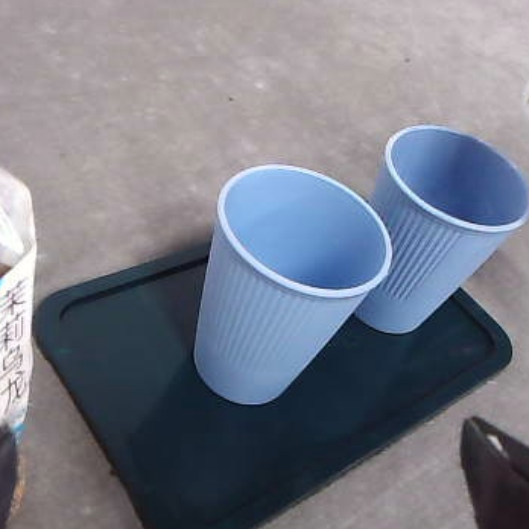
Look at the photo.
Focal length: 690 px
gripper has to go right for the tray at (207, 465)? No.
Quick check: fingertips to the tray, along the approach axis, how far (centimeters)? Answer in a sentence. Counting only the direction the gripper points, the tray is ahead of the jaw tips by 18.4 centimetres.
